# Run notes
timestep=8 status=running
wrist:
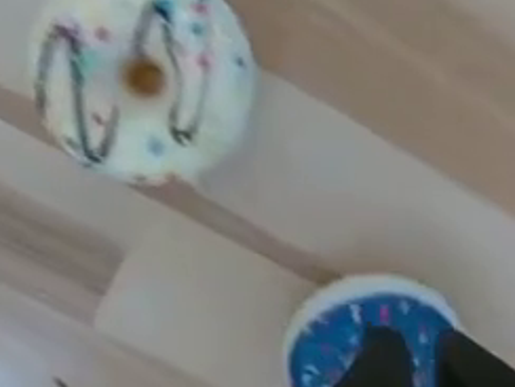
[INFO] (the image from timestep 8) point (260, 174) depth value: 17.7 cm
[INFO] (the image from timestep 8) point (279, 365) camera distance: 19.7 cm
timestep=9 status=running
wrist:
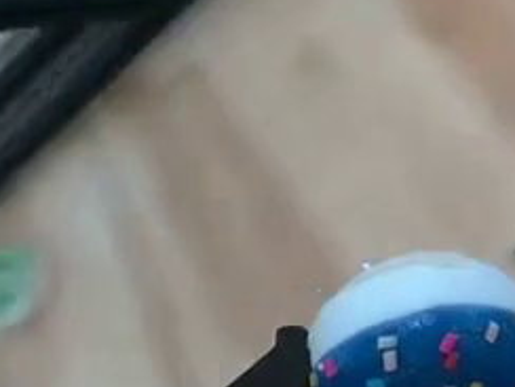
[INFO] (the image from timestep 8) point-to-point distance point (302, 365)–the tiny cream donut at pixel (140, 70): 8.1 cm
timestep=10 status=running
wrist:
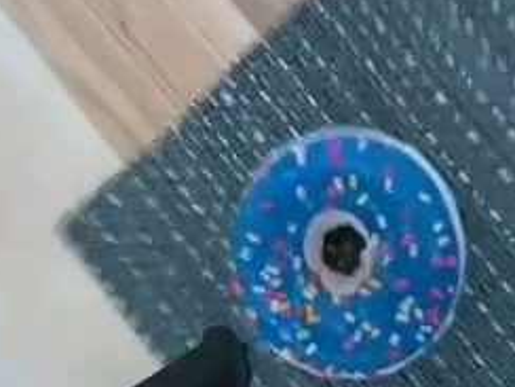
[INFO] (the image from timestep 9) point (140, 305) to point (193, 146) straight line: 8.6 cm
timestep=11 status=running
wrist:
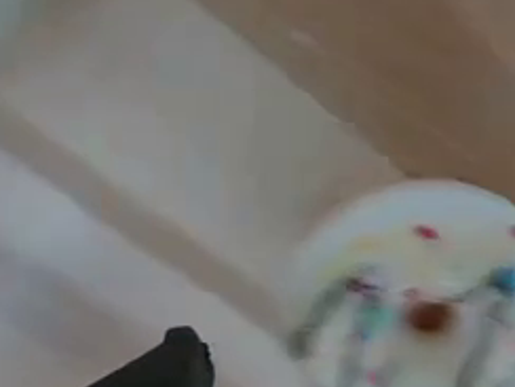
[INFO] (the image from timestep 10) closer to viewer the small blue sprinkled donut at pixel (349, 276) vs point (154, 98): The small blue sprinkled donut at pixel (349, 276)
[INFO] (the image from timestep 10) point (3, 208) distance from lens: 17.5 cm
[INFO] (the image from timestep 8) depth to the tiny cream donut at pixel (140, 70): 15.7 cm
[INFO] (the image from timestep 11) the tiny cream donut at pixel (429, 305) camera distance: 10.4 cm
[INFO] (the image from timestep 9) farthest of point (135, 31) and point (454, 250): Point (135, 31)
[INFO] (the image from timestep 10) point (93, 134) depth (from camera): 16.8 cm
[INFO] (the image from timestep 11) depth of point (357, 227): 10.7 cm
